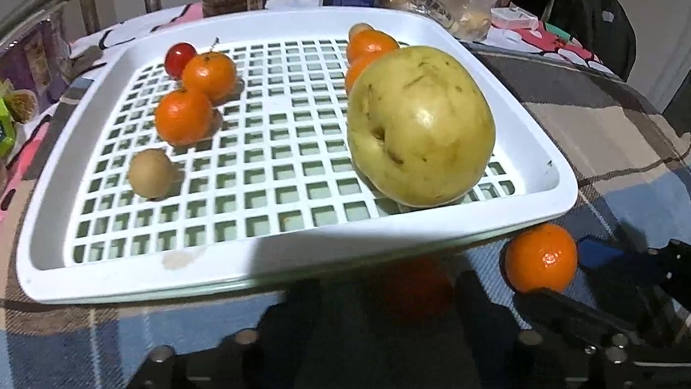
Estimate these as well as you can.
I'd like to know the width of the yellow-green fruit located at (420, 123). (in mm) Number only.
65
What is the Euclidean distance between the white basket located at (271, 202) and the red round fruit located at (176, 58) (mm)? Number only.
154
